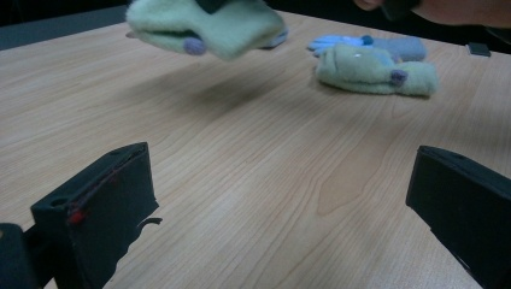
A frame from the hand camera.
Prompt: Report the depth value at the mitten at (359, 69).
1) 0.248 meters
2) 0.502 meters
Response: 1

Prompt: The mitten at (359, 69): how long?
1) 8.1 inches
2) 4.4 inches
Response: 2

